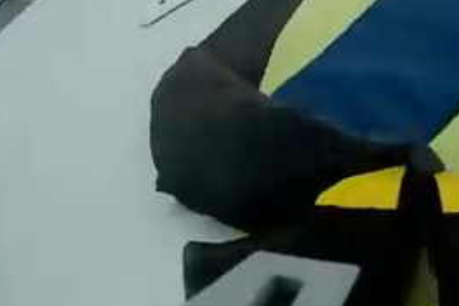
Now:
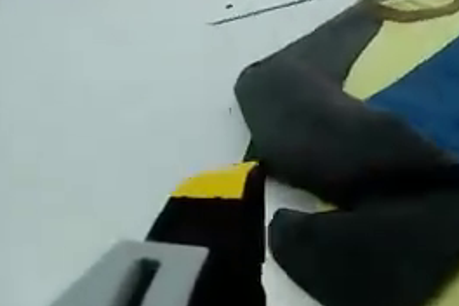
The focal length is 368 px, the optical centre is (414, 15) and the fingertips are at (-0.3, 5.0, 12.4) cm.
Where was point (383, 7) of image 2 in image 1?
out of view
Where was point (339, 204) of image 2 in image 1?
[250, 229]
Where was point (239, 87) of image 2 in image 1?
[154, 97]
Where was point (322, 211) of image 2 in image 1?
[233, 239]
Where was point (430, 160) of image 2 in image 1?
[331, 156]
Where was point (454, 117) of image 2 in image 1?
[397, 84]
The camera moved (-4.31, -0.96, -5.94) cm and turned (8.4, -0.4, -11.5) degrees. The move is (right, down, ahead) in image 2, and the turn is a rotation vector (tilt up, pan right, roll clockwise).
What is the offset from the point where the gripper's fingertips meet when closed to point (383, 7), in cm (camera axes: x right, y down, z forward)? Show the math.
Match in image 1: out of view, so can't triangulate
Estimated depth ≈ 35.5 cm
Right of the camera = (x - centre x) * depth / focal length = (383 - 414) * 35.5 / 368 = -3.0 cm
Down from the camera = (y - centre y) * depth / focal length = (7 - 15) * 35.5 / 368 = -0.8 cm
From the fingertips = (right, down, depth) - fingertips = (-3.0, -0.8, 35.5) - (-0.3, 5.0, 12.4) = (-2.7, -5.8, 23.1) cm
Between the fingers? no
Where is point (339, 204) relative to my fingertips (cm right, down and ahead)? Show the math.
Match in image 1: (250, 229)
Lens distortion: too large to triangulate
Estimated depth ≈ 16.7 cm
Right of the camera ≈ -3.8 cm
Down from the camera ≈ 9.6 cm
From the fingertips = (right, down, depth) - fingertips = (-3.8, 9.6, 16.7) - (-0.3, 5.0, 12.4) = (-3.5, 4.6, 4.3) cm
Between the fingers? no
